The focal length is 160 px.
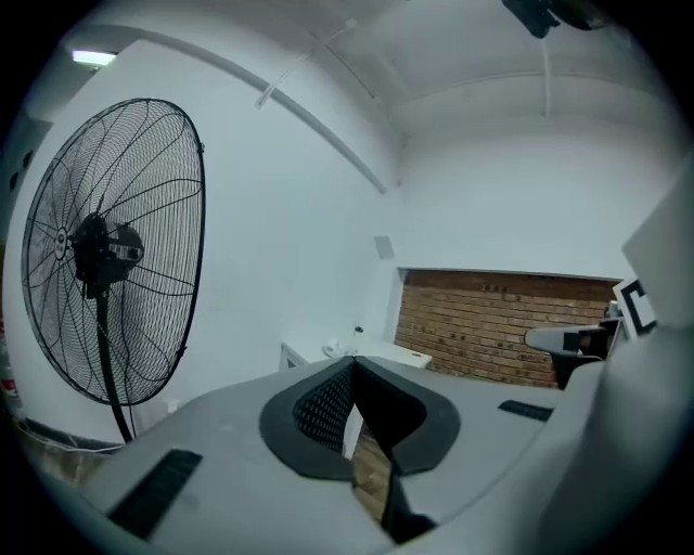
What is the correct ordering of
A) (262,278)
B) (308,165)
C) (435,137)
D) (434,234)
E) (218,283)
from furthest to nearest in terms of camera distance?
(435,137) → (434,234) → (308,165) → (262,278) → (218,283)

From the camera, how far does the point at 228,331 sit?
0.615 metres

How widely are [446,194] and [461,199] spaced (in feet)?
0.475

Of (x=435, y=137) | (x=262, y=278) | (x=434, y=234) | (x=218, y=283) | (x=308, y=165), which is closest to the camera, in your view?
(x=218, y=283)

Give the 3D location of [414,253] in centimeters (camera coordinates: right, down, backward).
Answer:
(54.8, -20.8, -130.7)

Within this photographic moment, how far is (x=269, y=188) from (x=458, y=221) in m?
1.318

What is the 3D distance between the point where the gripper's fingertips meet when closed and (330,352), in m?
0.722

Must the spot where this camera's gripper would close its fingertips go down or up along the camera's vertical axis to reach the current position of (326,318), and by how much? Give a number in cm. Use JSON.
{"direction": "down", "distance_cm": 21.1}

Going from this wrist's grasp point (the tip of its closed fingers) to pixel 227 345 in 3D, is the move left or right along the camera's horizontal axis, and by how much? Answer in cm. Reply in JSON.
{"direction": "left", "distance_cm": 55.7}

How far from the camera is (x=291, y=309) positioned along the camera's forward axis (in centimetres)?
85.7

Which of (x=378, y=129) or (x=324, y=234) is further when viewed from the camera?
(x=378, y=129)

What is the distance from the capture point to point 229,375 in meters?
0.601

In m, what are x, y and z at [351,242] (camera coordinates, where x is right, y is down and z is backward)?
(0.020, -0.263, -1.185)

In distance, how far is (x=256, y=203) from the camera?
676 mm

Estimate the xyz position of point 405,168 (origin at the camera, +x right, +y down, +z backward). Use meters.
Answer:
(0.602, -1.184, -1.526)

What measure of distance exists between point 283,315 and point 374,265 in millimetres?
877

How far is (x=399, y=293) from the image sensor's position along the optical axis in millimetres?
1456

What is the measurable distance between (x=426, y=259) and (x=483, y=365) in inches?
36.05

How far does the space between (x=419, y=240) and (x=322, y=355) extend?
3.745ft

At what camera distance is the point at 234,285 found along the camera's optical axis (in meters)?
0.638

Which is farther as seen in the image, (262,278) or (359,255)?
(359,255)

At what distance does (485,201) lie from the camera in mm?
990

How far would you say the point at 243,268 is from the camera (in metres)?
0.663

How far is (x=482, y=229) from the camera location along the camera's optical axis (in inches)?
39.05

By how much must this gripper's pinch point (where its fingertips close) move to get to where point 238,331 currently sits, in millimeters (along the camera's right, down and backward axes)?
(-517, 191, -538)

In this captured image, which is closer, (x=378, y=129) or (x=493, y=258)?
(x=493, y=258)

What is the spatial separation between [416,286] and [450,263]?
375mm
